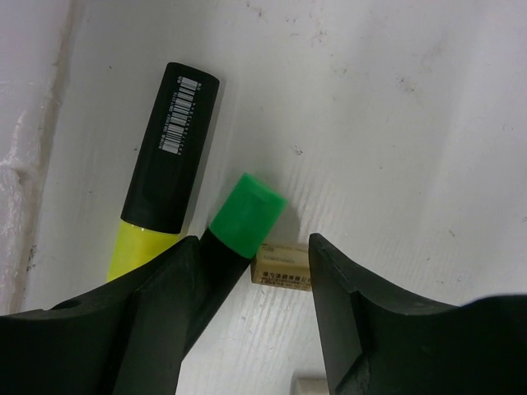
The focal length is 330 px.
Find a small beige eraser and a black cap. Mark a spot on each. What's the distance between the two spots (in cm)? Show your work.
Small beige eraser: pixel (283, 268), depth ≈ 14.9 cm
Black cap: pixel (170, 156), depth ≈ 14.2 cm
Difference across the image ≈ 7.1 cm
Depth difference = 14.9 - 14.2 = 0.7 cm
Total distance = sqrt(difference across the image^2 + depth difference^2) = sqrt(7.1^2 + 0.7^2) = 7.1 cm
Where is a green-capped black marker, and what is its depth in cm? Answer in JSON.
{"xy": [248, 212], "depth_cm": 14.8}
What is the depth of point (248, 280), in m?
0.172
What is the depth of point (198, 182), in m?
0.159
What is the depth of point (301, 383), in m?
0.186
